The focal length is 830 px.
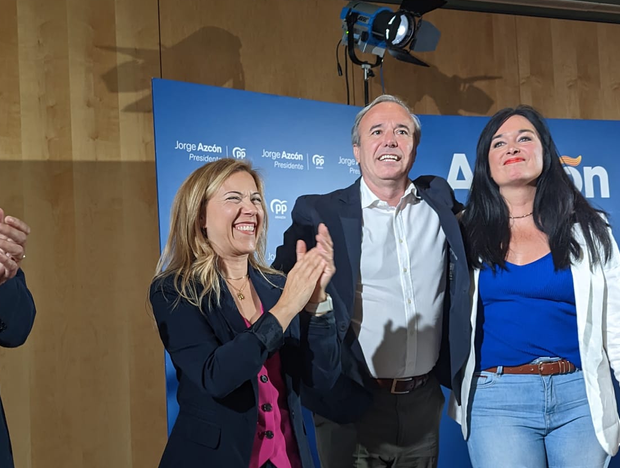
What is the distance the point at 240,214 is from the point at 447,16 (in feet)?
11.9

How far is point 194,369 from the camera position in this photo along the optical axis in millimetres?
1859

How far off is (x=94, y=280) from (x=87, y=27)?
1.34m

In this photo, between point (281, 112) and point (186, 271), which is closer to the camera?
point (186, 271)

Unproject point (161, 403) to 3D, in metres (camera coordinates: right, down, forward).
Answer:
(-0.80, 0.91, 4.36)

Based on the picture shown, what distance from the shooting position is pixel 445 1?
4.44m

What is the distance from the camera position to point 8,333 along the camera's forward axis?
1.64 meters

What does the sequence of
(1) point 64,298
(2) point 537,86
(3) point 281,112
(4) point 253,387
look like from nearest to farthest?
(4) point 253,387 → (3) point 281,112 → (1) point 64,298 → (2) point 537,86

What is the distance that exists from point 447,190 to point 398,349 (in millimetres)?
539

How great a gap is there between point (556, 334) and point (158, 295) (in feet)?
3.64

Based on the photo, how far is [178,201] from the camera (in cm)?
212

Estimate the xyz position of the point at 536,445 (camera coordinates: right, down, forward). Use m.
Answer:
(0.61, 0.58, 2.31)

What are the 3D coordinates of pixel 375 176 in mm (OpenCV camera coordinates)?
(190, -167, 2502)

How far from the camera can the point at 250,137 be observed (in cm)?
340

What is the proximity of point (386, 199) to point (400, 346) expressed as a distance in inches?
17.6

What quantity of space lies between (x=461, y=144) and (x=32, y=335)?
2327 mm

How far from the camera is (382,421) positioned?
2.37 meters

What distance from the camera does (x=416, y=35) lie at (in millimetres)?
4208

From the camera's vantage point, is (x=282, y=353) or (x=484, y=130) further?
(x=484, y=130)

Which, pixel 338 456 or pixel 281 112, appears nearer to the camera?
pixel 338 456

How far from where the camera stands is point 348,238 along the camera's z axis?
2452mm

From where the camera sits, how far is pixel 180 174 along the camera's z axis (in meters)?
3.14

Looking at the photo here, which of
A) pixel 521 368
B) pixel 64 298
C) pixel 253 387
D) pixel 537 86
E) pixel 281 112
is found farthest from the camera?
pixel 537 86
